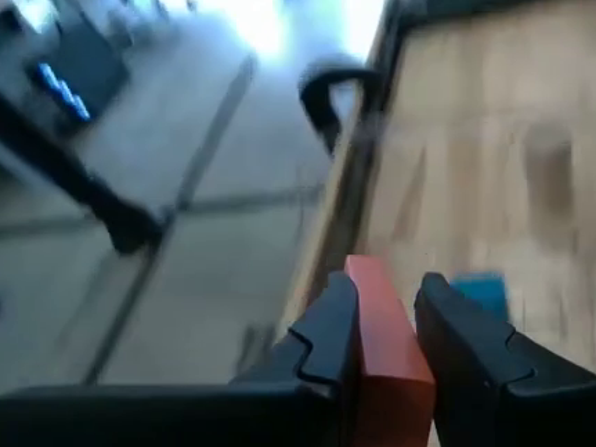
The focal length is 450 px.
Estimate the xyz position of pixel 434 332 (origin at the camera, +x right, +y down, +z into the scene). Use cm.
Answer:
(2.5, 2.0, 8.1)

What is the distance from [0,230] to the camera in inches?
107.72

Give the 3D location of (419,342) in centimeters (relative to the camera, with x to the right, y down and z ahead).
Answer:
(2.5, 2.5, 9.1)

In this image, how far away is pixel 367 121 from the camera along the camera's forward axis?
1.407ft

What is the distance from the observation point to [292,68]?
2.416 m

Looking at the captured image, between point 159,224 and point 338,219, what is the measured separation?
1.791 meters

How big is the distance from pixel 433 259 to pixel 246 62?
2.608 m

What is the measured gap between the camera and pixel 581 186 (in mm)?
295

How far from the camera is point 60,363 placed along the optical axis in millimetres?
1764

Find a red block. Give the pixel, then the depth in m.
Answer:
(379, 341), 0.090 m

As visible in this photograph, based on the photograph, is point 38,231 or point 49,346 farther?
point 38,231

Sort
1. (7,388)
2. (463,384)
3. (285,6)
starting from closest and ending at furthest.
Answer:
1. (463,384)
2. (7,388)
3. (285,6)

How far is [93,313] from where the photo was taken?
186.1 centimetres

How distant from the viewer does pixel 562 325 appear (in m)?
0.246

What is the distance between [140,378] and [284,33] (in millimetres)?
2102

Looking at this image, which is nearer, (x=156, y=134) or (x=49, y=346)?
(x=49, y=346)

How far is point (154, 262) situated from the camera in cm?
188.8

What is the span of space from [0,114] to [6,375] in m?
1.016
